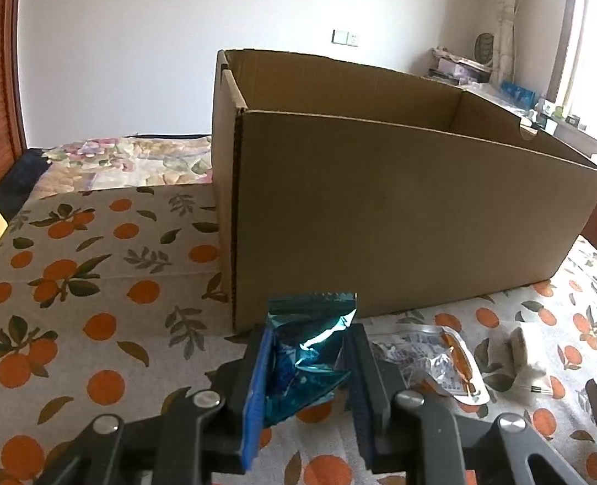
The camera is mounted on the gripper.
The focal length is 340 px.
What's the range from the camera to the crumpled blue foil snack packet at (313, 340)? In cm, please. roughly 11.4 cm
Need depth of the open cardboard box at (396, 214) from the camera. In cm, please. roughly 15.2 cm
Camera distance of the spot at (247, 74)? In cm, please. roughly 30.2 cm
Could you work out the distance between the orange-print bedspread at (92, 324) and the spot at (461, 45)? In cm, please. roughly 254.5 cm
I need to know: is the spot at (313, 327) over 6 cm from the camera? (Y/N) Y
